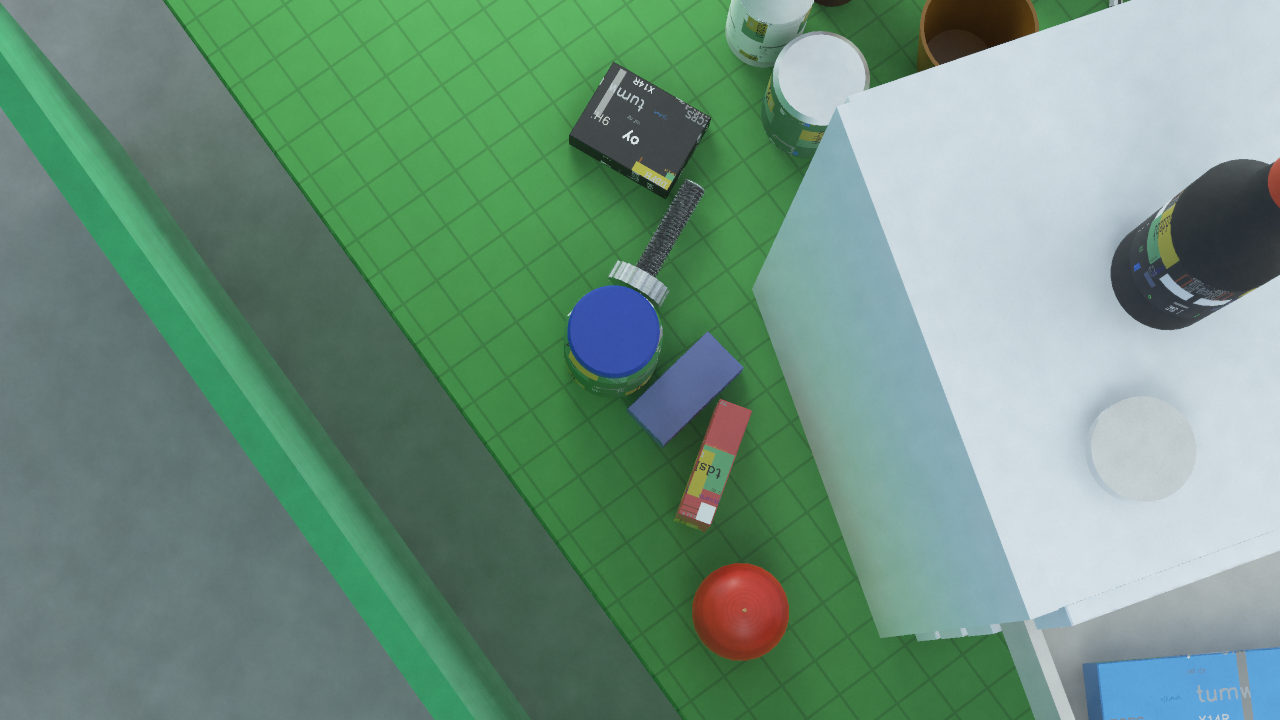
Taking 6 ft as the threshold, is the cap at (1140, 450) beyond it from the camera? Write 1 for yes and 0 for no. 0
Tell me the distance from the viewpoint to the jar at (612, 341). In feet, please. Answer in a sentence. It's about 5.1 ft away.
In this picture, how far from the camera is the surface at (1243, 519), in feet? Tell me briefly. Roughly 3.7 ft.
